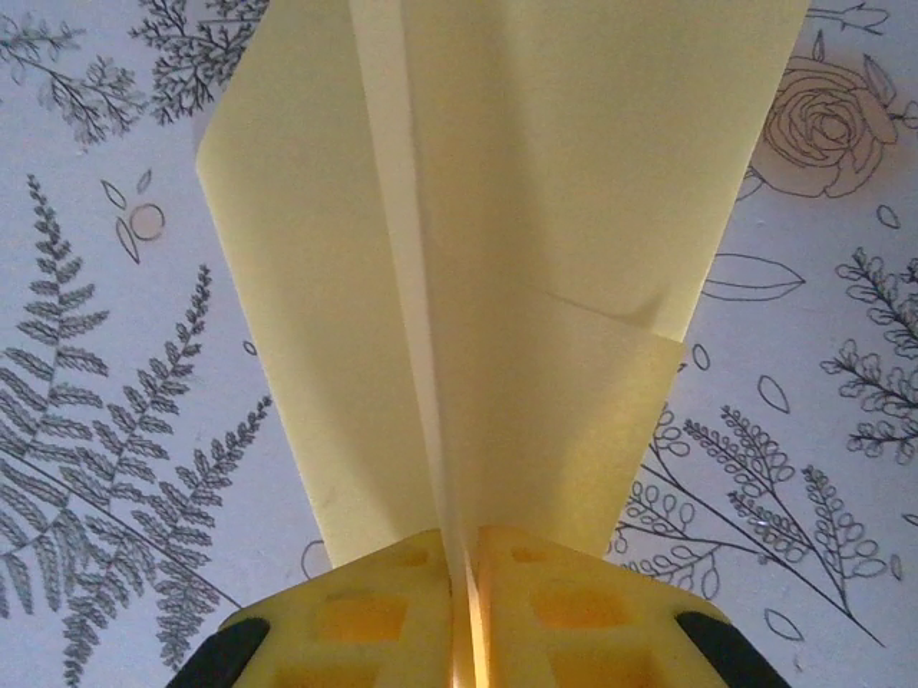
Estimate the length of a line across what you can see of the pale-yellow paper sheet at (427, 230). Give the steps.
True size ≈ 9.8 cm
Opposite edges: (200, 149), (687, 324)
Size in the image = sqrt((687 - 200)^2 + (324 - 149)^2) = 517 px
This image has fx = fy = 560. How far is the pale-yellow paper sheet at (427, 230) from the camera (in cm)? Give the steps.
Distance = focal length * true size / size in the image = 560 * 9.8 / 517 = 10.6 cm
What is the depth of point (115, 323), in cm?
10.7
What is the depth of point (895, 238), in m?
0.095
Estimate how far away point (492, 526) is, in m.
0.090
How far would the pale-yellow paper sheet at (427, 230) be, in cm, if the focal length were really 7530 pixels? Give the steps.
Distance = focal length * true size / size in the image = 7530 * 9.8 / 517 = 142.7 cm
